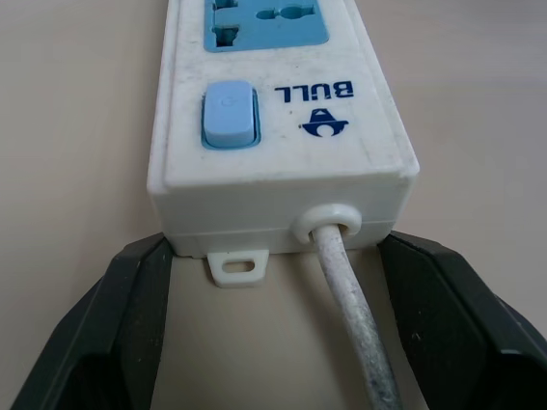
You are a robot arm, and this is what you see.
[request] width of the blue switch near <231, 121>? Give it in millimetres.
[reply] The blue switch near <231, 121>: about 13 millimetres.
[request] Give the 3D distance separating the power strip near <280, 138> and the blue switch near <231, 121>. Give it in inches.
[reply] roughly 0.5 inches
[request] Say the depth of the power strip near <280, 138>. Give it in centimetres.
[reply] The power strip near <280, 138> sits about 8.5 centimetres away.
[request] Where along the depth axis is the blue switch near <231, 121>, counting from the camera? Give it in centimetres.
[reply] About 8.4 centimetres.
